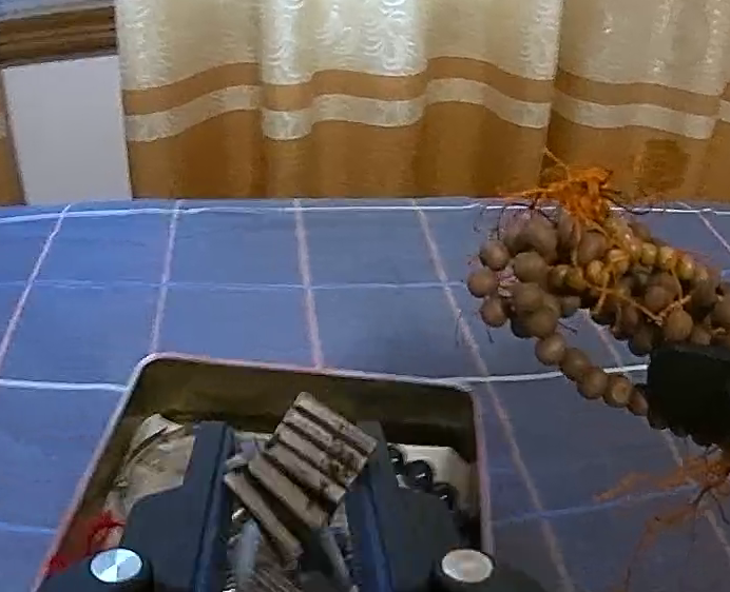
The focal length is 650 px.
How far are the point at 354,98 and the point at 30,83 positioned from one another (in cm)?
44.0

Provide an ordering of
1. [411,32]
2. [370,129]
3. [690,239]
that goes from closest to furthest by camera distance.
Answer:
1. [690,239]
2. [411,32]
3. [370,129]

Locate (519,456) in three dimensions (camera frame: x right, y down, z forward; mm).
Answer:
(77, 78, 305)

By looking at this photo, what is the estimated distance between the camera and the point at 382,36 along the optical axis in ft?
2.39

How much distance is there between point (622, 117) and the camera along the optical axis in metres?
0.85

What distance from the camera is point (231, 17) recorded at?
735 millimetres

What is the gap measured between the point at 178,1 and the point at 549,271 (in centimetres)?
67.8

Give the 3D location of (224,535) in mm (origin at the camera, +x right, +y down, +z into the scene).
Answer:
(-21, 37, 94)

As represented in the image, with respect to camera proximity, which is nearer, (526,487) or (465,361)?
(526,487)

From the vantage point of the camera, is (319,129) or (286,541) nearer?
(286,541)

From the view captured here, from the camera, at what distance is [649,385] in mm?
138

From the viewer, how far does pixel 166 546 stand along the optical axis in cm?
8.5

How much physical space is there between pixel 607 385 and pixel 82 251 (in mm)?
374

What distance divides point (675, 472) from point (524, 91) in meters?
0.62

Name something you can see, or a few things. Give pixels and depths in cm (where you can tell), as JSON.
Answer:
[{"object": "shallow rectangular metal tray", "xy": [474, 425], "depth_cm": 26.3}, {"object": "ribbed grey-brown segmented bracelet", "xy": [305, 467]}]

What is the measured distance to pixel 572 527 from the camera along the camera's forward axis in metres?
0.27

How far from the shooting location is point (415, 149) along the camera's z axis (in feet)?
2.72

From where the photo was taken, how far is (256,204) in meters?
0.49
